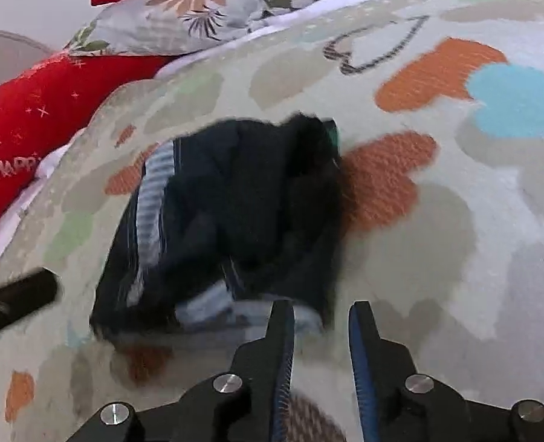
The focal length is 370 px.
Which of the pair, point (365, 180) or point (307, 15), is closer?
point (365, 180)

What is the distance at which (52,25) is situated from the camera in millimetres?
1611

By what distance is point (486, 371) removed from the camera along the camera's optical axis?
12.4 centimetres

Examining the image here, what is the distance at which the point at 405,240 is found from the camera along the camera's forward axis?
18.6cm

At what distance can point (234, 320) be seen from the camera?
18.7 centimetres

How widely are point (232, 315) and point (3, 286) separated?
0.380 feet

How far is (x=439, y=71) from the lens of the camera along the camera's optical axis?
0.27 m

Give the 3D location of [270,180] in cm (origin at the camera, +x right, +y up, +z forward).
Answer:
(-0.1, 2.1, 19.4)

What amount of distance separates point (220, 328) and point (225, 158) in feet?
0.31

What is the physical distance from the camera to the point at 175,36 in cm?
65.3

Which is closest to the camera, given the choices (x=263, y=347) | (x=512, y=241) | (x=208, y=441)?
(x=208, y=441)

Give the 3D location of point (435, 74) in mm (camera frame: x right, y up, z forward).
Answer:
(131, 120, 266)

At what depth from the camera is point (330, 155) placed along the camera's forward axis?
0.21 metres

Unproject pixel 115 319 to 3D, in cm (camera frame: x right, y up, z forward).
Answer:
(-9.7, -6.0, 20.9)

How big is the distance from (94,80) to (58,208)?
1.191ft

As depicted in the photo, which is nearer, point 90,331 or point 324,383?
point 324,383

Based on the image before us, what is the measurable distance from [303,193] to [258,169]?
0.03 meters

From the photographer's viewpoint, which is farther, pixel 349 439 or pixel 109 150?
pixel 109 150

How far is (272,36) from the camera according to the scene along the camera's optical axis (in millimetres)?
544

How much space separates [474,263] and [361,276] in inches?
2.28

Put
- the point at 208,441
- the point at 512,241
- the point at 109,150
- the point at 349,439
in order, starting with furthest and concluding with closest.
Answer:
the point at 109,150 → the point at 512,241 → the point at 349,439 → the point at 208,441

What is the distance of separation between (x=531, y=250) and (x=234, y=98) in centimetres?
35.9

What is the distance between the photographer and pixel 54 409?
0.23m
